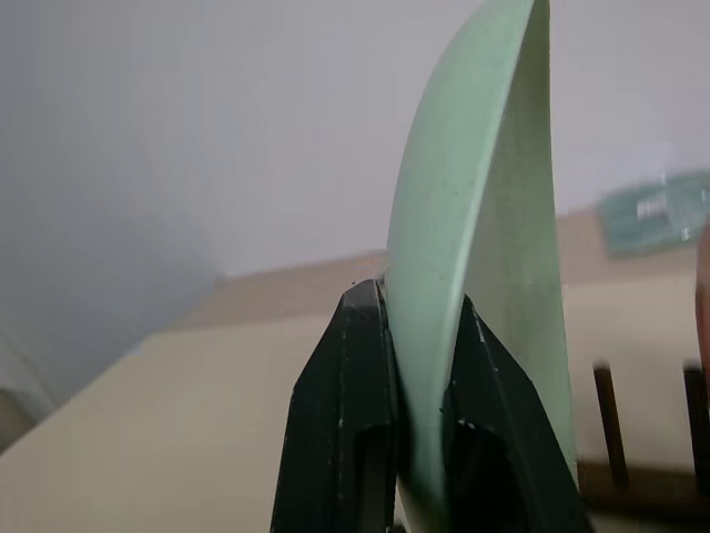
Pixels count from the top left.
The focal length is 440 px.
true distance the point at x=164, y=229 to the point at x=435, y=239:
885 mm
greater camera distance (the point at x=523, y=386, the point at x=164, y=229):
The point at x=164, y=229
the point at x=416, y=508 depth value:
63 mm
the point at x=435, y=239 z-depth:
63 mm
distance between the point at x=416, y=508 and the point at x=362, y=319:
29 mm
